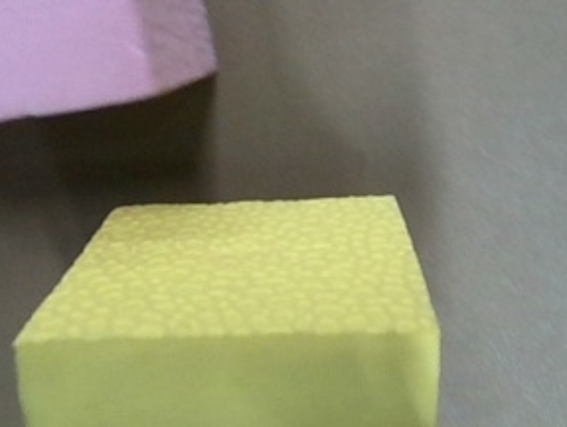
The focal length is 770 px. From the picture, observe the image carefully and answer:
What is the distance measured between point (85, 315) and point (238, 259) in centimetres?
2.7

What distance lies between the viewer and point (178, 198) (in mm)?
187

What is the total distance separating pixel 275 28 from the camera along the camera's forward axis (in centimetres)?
17.4

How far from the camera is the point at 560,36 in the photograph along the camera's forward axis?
16.9 cm

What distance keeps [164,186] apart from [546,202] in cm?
9.1

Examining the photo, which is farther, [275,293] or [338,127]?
[338,127]

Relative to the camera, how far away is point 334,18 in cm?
17.3

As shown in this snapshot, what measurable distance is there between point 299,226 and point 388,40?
5.7 centimetres

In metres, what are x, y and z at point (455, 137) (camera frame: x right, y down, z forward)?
(0.040, -0.018, 0.177)

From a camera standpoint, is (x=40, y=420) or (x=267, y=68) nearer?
(x=40, y=420)

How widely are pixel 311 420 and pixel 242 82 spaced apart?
9.3 centimetres

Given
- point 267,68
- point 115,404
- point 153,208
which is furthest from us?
point 267,68

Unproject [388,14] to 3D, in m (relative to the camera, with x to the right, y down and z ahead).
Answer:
(0.024, -0.046, 0.171)

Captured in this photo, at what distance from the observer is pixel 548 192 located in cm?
17.8

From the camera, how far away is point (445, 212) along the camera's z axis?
0.597 feet

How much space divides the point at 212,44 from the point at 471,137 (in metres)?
0.06

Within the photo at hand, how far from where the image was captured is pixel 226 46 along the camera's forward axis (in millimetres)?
176

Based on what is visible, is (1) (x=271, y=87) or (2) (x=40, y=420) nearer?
(2) (x=40, y=420)

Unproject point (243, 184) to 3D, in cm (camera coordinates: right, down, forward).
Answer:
(-0.9, -0.7, 18.5)

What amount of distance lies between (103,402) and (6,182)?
3.87 inches

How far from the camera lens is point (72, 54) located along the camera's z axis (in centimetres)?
11.8

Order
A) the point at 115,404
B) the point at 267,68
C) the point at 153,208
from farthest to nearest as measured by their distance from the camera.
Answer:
the point at 267,68 > the point at 153,208 > the point at 115,404

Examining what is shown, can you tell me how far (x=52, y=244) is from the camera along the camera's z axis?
0.633ft
